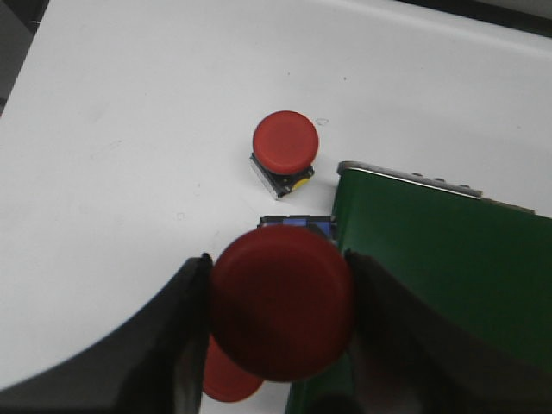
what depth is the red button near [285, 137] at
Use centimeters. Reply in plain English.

The depth is 24.2 cm.

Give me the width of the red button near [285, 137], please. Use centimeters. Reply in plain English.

About 3.7 cm across.

